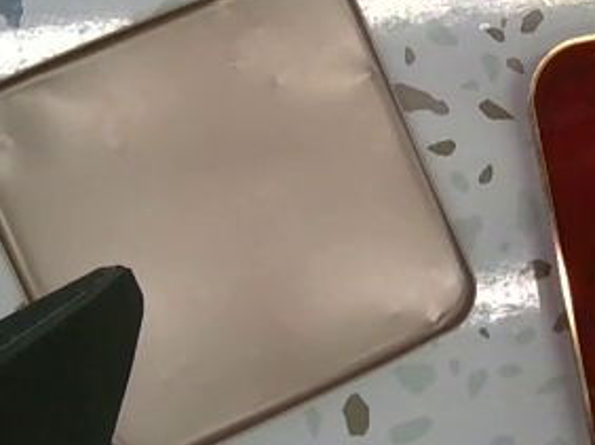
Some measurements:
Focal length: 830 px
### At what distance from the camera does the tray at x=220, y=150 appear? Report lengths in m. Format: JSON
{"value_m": 0.38}

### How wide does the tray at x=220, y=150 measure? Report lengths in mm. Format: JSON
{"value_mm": 184}

